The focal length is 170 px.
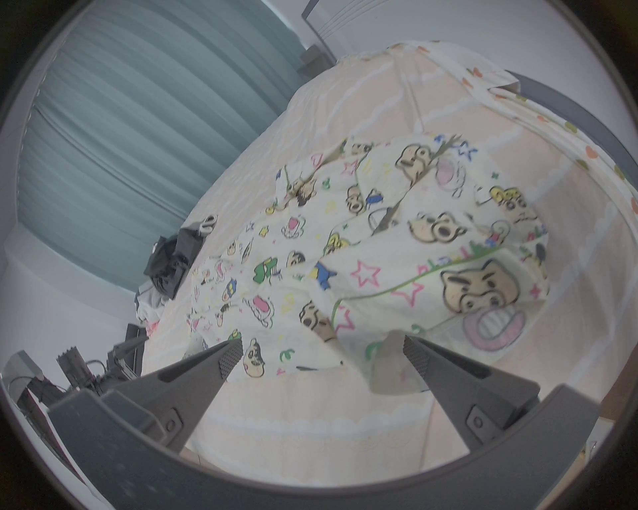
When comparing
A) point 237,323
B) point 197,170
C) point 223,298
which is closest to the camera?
point 237,323

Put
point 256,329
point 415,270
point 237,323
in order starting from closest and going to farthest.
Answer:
1. point 415,270
2. point 256,329
3. point 237,323

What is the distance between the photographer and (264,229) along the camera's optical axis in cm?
31.2

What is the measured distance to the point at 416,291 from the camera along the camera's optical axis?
0.113 metres

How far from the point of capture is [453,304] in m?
0.095

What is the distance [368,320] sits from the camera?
12.6cm

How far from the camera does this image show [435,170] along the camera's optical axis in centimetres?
14.4

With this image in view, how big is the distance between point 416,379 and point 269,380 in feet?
0.533

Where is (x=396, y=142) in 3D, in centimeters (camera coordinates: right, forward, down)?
(8.8, 16.1, -12.6)

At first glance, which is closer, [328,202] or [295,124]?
[328,202]

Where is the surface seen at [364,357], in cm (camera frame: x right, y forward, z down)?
(3.6, 12.1, 8.1)

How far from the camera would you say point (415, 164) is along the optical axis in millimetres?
148

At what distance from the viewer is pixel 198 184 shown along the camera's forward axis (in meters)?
1.259

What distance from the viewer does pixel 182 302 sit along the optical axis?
47.3 cm

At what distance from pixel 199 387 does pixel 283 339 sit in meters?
0.125

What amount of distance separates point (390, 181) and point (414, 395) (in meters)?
0.198

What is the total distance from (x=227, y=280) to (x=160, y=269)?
466 mm

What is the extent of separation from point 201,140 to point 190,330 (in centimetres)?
141.9

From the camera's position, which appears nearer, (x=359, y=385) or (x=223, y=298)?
(x=359, y=385)

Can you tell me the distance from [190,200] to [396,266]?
1787mm

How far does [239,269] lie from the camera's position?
291 millimetres

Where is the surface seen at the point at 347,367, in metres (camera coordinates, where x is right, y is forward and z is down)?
(0.027, 0.137, 0.102)

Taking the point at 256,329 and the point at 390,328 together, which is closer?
the point at 390,328
